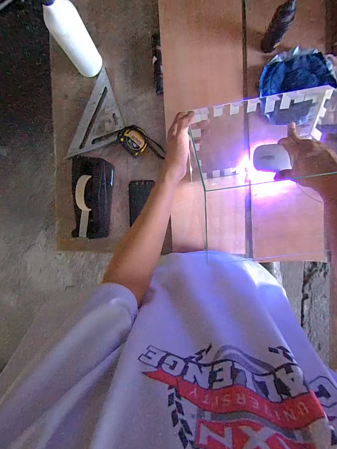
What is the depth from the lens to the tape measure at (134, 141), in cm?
54.2
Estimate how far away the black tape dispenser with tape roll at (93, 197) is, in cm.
52.9
